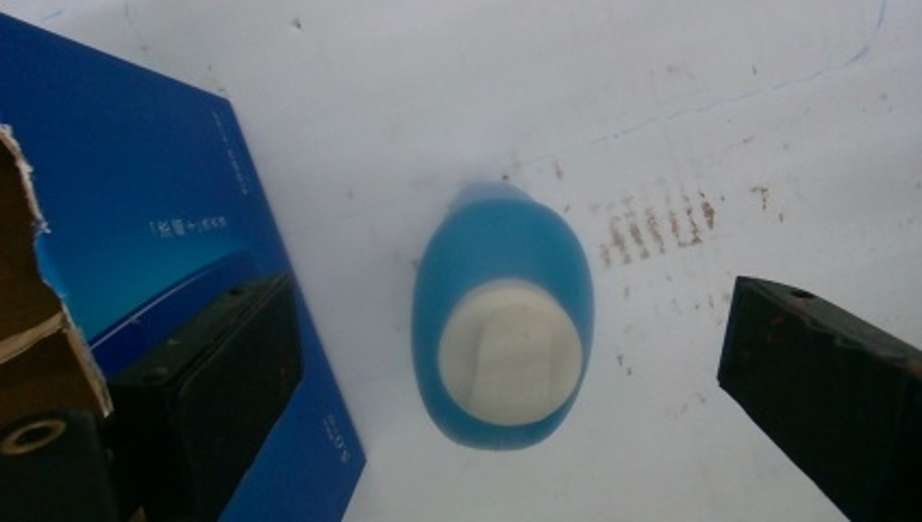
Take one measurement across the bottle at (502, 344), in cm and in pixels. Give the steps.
Physical size ≈ 7.1 cm
Opposite edges: (502, 199), (502, 449)
Size in pixels = 449 - 199 = 250 px
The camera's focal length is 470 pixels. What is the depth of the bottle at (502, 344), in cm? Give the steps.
Depth = focal length * physical size / size in pixels = 470 * 7.1 / 250 = 13.3 cm
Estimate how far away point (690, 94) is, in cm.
27.3
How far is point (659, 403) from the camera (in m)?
0.308
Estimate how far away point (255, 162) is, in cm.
28.3
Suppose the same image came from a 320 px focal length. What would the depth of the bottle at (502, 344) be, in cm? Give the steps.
Depth = focal length * physical size / size in pixels = 320 * 7.1 / 250 = 9.1 cm
